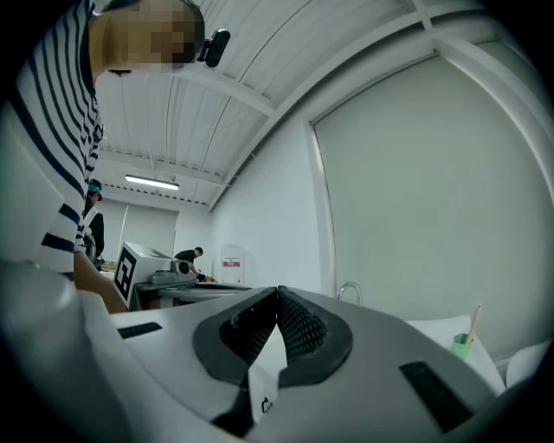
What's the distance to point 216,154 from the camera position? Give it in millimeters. Around 2089 millimeters.
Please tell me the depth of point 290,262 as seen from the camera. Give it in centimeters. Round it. 97 centimeters, roughly.
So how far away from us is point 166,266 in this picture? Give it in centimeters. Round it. I'd say 15 centimeters.
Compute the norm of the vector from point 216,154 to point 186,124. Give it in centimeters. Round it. About 75 centimeters.
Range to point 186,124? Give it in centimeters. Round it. About 139 centimeters.
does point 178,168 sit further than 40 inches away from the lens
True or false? True
